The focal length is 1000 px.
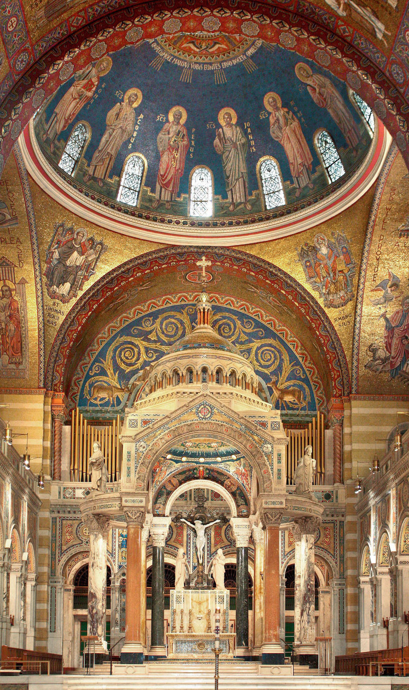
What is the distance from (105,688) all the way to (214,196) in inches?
802

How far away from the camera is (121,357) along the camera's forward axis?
138 ft

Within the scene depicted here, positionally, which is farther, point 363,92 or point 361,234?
point 361,234

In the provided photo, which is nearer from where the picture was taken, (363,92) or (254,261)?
(363,92)

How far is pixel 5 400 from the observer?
128 ft

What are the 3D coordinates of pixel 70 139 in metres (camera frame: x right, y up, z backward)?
(-5.01, 7.67, -37.22)

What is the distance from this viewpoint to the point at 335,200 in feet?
122

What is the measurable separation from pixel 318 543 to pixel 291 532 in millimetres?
1293

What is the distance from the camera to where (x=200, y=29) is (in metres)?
28.5

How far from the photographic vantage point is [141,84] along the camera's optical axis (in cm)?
3709

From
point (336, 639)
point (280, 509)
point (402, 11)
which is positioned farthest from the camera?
point (336, 639)

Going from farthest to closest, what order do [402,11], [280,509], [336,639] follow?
[336,639], [280,509], [402,11]

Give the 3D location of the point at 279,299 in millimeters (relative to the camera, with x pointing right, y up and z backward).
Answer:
(3071, 1845, -40688)

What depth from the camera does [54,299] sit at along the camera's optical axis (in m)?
38.8

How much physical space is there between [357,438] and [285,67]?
14495 mm

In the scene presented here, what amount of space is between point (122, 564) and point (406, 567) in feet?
42.3

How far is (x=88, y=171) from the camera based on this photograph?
125 ft

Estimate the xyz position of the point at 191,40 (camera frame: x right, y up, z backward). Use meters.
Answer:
(-0.48, 11.00, -35.97)

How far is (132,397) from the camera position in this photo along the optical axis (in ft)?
136

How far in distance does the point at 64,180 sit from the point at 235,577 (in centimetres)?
1681

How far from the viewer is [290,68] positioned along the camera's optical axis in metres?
36.1

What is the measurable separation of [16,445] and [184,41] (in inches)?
647

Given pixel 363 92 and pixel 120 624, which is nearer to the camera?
pixel 363 92
